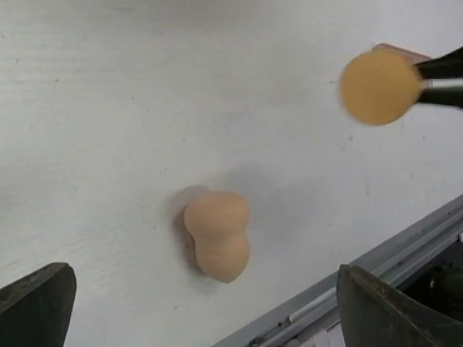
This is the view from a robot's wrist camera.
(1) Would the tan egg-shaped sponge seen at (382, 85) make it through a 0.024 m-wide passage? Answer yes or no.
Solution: No
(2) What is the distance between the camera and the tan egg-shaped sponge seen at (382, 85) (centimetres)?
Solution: 24.3 cm
